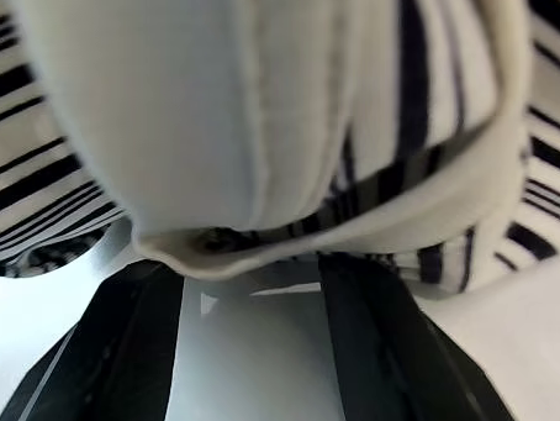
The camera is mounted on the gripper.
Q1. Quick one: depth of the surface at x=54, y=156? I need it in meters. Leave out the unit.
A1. 0.071

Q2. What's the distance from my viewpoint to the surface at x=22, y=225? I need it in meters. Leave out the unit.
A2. 0.079

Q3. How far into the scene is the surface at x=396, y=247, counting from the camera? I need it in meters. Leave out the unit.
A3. 0.071

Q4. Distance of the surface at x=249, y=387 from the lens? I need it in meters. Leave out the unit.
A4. 0.088

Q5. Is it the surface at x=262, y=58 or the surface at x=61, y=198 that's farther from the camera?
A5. surface at x=61, y=198

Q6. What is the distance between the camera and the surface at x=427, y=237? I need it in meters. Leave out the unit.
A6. 0.069

